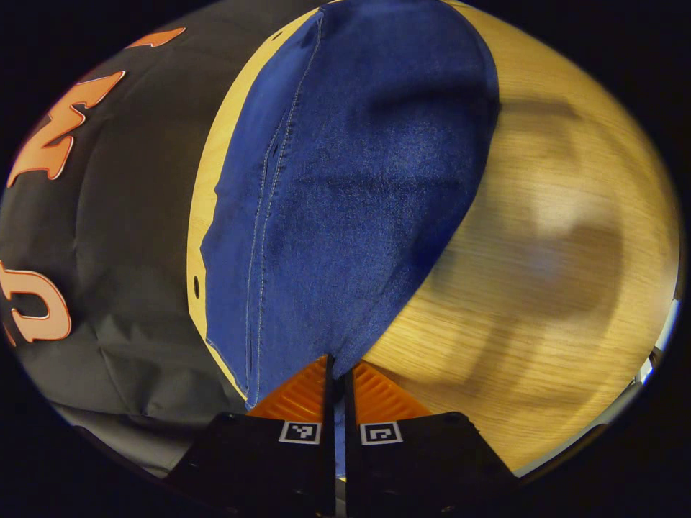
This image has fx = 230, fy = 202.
Let me know the depth of the jeans at <345, 180>. Report lengths in mm.
roughly 142 mm
farther from camera: the surface at <407, 136> than the surface at <258, 152>?
no
Does the surface at <148, 303> appear closer to the camera than the surface at <391, 186> in this picture?
no
Out of the surface at <189, 191> and the surface at <462, 341>, which one is the farther away?
the surface at <189, 191>
distance from camera to the surface at <260, 281>, in mm?
roughly 220 mm
